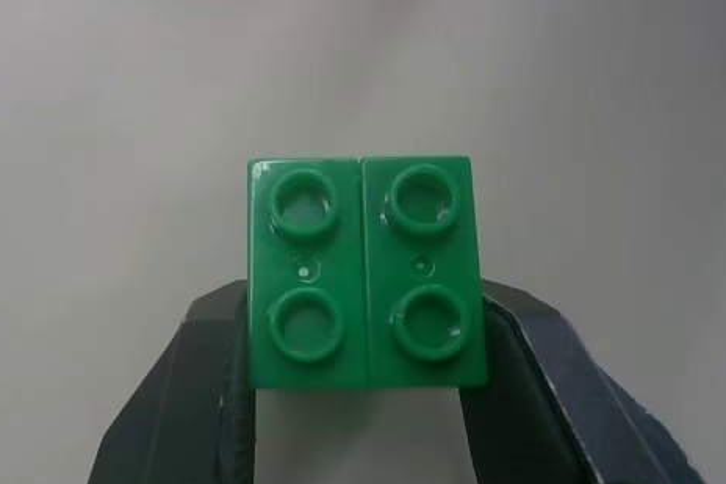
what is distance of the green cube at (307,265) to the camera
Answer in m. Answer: 0.086
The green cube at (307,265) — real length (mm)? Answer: 32
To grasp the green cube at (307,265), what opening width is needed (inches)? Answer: 0.6
